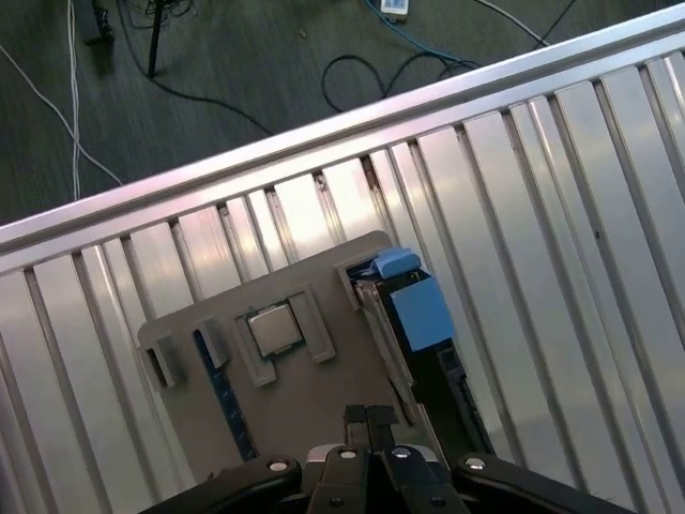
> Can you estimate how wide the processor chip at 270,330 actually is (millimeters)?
33 mm
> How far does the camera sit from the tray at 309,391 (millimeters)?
323 mm
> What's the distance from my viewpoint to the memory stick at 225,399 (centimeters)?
30.4 cm
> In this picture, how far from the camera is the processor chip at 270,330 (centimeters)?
31.4 cm
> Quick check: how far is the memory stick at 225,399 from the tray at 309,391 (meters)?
0.062 m
